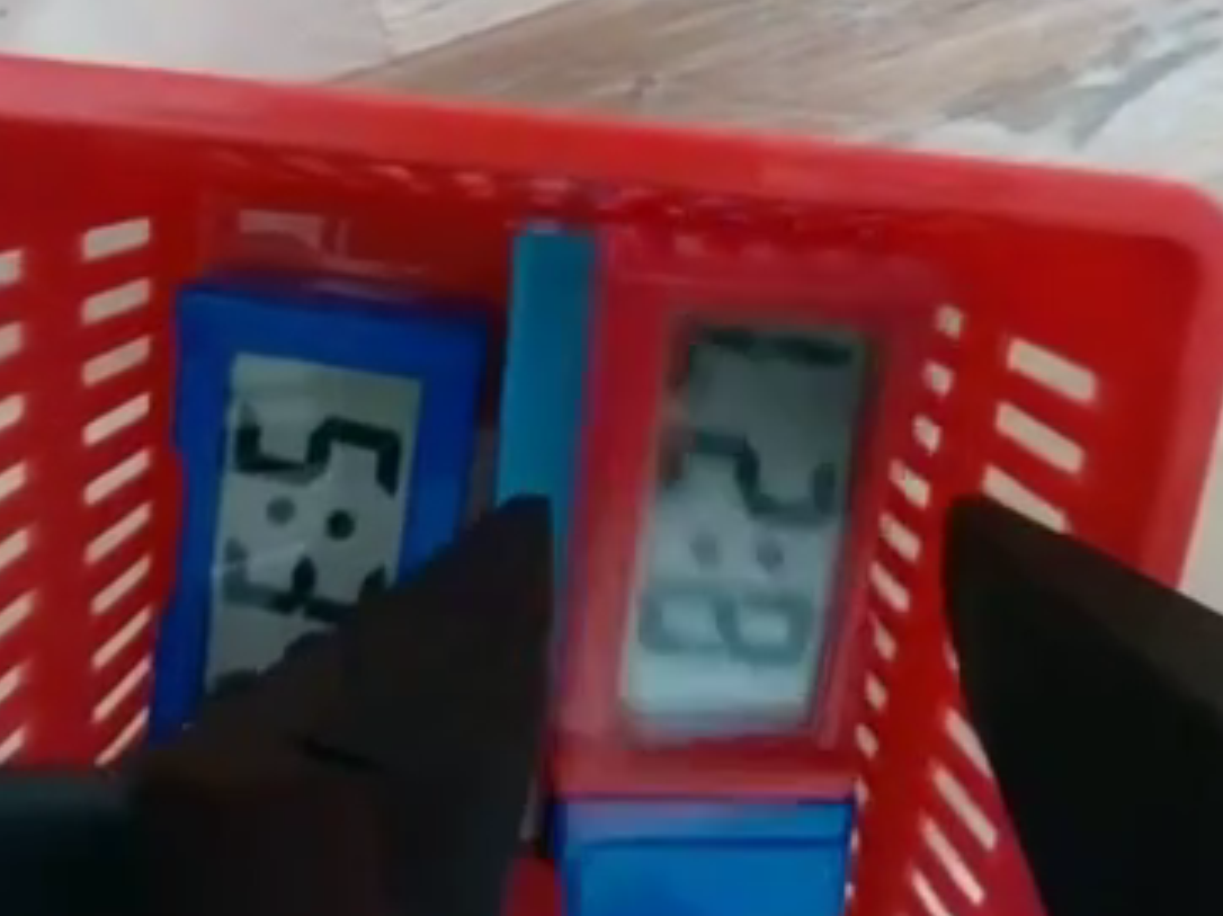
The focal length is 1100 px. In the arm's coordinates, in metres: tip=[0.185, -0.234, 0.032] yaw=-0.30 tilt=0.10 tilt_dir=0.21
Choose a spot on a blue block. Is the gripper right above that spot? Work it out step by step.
Blue block: at (309, 471)
Spot straight below the gripper: (693, 392)
Gap right in the image ≈ -0.046 m
Gap up in the image ≈ 0.000 m
Image right, in the arm's axes = (cos(yaw), sin(yaw)) = (cos(-0.30), sin(-0.30)) = (0.955, -0.296)
Image up, in the arm's axes = (-sin(yaw), cos(yaw)) = (0.296, 0.955)
Move = gap right · image right + gap up · image up = -0.046 · (0.955, -0.296) + 0.000 · (0.296, 0.955) = (-0.044, 0.014) m
Goal = tip + move = (0.185, -0.234) + (-0.044, 0.014) = (0.141, -0.220) m
Distance to move = √((-0.044)² + 0.014²) = 0.046 m
Lined up (within 0.02 m)? 0.046 ≥ 0.02, so no
